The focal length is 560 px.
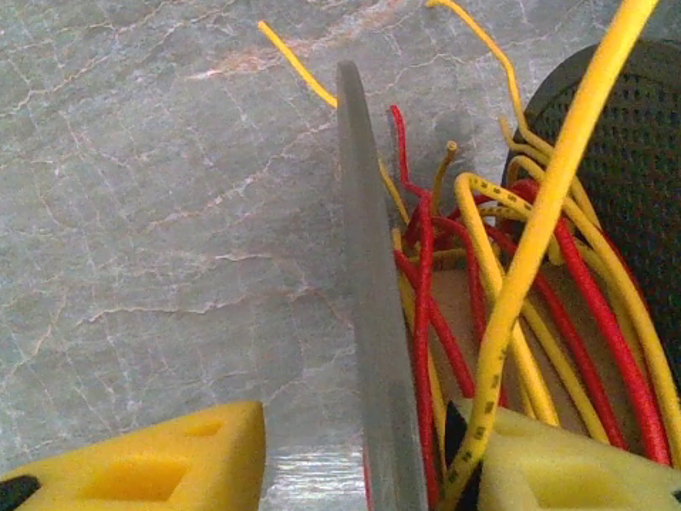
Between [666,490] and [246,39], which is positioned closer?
[666,490]

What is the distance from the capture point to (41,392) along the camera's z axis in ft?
0.84

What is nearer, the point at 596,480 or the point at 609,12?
the point at 596,480

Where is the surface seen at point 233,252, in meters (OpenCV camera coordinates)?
(-0.047, -0.001, 0.247)

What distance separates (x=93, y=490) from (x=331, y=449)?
0.659ft

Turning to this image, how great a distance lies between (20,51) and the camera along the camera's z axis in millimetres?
233

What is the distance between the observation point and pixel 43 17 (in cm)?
23.1

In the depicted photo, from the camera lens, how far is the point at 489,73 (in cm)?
23.7

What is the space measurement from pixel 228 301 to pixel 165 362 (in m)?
0.04

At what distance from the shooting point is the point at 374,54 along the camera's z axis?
0.23m

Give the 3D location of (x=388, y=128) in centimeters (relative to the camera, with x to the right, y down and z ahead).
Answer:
(2.1, -5.5, 23.9)

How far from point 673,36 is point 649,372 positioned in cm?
20.1

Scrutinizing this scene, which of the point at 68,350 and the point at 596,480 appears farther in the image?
the point at 68,350

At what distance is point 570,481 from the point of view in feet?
0.24

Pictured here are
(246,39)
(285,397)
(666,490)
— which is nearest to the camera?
(666,490)

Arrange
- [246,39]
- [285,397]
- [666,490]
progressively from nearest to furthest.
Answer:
[666,490], [246,39], [285,397]

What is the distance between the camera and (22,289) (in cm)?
24.8

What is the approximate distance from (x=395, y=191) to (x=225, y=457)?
17.6 cm

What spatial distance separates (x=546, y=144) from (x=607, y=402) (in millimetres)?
83

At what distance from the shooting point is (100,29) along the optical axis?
9.13 inches

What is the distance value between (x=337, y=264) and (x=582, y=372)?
143mm

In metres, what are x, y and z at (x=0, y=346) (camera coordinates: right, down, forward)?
(-0.153, 0.041, 0.252)

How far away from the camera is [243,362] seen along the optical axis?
0.837ft
